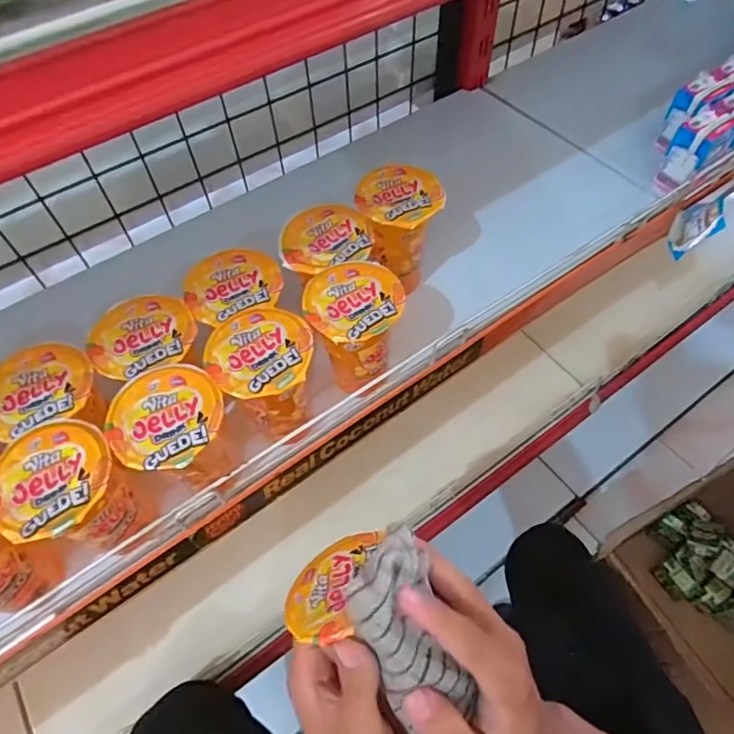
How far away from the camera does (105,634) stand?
75.7 centimetres

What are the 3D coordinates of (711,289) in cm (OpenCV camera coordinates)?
(62.3, -14.0, 94.8)

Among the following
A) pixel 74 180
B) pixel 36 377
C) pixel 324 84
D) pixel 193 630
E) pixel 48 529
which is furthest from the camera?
pixel 193 630

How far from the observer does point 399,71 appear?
65.1 centimetres

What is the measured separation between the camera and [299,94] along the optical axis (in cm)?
58.6

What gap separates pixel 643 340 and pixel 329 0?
31.13 inches

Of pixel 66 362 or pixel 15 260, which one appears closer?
pixel 66 362

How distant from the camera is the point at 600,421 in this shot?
3.521ft

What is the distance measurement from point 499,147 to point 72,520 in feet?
2.079

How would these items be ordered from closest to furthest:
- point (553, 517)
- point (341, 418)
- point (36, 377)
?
point (36, 377), point (341, 418), point (553, 517)

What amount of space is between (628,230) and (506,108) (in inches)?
10.58

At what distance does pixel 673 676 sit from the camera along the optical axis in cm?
63.8

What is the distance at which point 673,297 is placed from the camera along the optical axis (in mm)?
962

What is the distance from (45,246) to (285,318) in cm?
33.5

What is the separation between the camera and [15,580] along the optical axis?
33.1cm

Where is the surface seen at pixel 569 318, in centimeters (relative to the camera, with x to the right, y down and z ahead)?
(40.4, -9.7, 105.0)

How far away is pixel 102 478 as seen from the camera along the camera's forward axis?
305mm

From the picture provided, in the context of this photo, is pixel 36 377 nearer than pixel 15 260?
Yes

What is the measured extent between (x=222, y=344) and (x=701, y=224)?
0.572 meters

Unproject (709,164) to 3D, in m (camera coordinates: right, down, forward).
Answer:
(0.346, -0.205, 0.531)

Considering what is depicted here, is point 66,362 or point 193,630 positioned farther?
point 193,630

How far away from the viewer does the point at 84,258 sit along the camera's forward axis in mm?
569

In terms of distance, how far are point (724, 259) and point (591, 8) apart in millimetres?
481
